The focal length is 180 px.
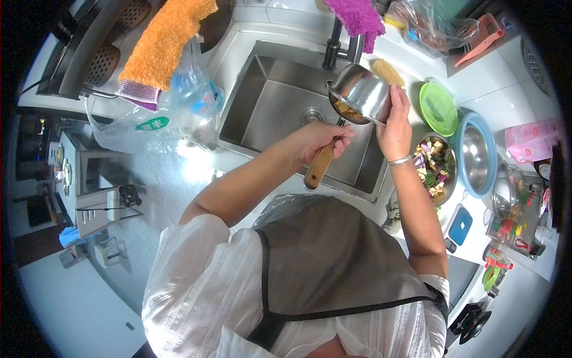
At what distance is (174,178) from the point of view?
5.147 feet

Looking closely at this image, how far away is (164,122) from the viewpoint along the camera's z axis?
1.180 feet

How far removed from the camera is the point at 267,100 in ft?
2.558

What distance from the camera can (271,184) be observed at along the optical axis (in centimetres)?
32.8

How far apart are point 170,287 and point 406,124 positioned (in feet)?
1.493

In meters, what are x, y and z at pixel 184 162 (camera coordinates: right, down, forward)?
(-0.967, -0.231, 1.541)

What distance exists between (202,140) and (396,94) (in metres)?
0.539

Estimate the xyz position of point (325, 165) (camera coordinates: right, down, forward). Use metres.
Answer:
(0.067, -0.036, 0.303)

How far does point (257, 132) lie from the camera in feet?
2.628

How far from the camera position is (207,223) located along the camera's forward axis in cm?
23.6

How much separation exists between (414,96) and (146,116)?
0.861m

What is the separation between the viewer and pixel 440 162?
1.469 feet

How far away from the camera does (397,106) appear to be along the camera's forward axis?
0.886 feet

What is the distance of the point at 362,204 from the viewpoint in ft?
1.813

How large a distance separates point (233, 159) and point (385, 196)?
53.7cm

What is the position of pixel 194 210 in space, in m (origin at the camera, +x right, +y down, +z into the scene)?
(-0.169, 0.044, 0.308)
